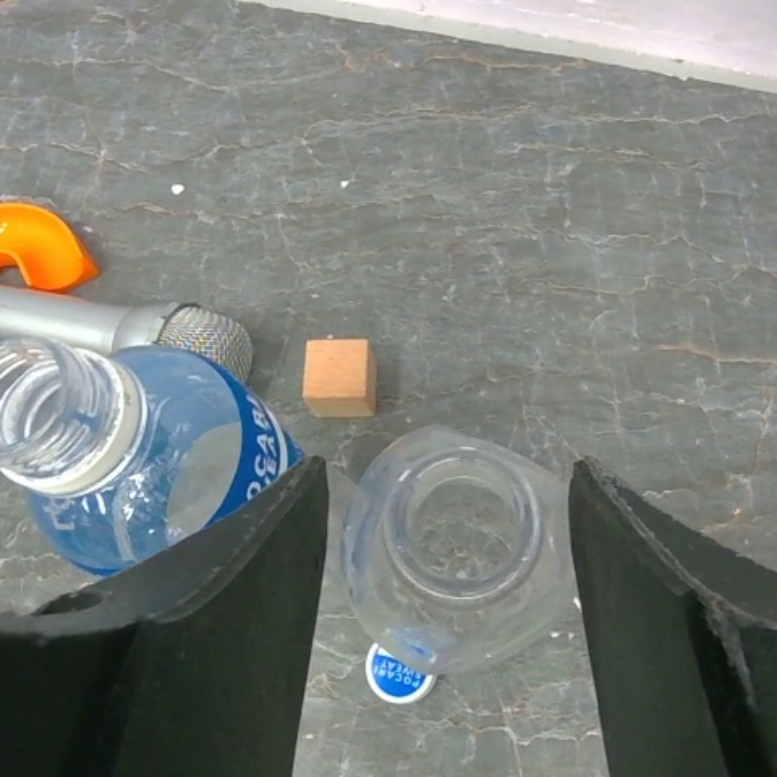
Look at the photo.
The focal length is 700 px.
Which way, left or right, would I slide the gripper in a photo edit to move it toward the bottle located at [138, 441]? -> left
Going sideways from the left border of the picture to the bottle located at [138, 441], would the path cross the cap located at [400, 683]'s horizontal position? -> no
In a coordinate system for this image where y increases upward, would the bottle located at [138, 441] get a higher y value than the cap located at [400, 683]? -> yes
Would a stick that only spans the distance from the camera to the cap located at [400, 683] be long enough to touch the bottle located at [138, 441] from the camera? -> yes
